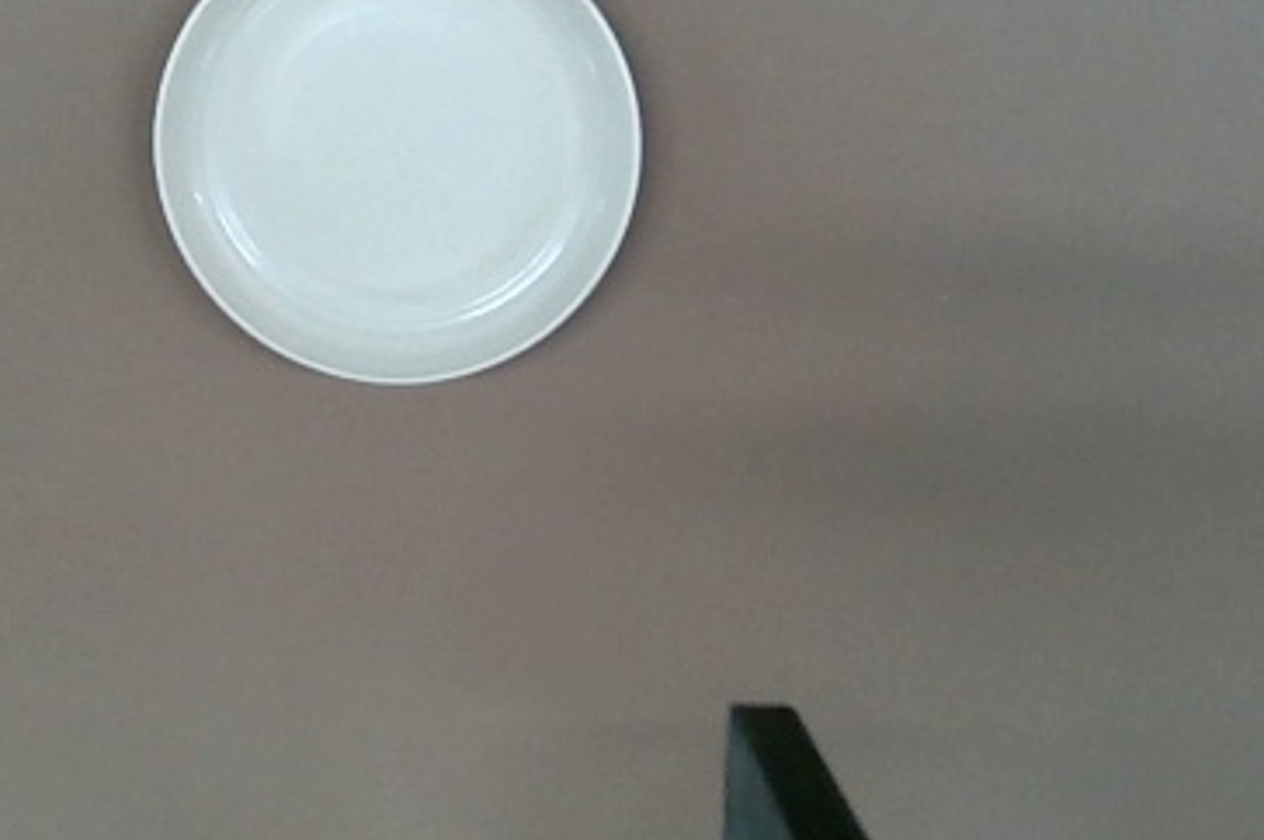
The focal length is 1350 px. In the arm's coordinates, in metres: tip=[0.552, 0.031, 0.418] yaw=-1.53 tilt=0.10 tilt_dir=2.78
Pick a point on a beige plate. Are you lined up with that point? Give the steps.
Beige plate: pixel (394, 140)
Where the gripper would land: (435, 179)
Offset right in the image ~ -0.017 m
Offset up in the image ~ 0.018 m
Image right, in the arm's axes = (cos(yaw), sin(yaw)) = (cos(-1.53), sin(-1.53)) = (0.041, -0.999)
Image up, in the arm's axes = (-sin(yaw), cos(yaw)) = (0.999, 0.041)
Move = offset right * image right + offset up * image up = -0.017 * (0.041, -0.999) + 0.018 * (0.999, 0.041) = (0.017, 0.018) m
New position = tip + move = (0.552, 0.031) + (0.017, 0.018) = (0.569, 0.049) m
Length of the move = sqrt(0.017**2 + 0.018**2) = 0.025 m
Lined up (within 0.02 m)? 0.025 >= 0.02, so no
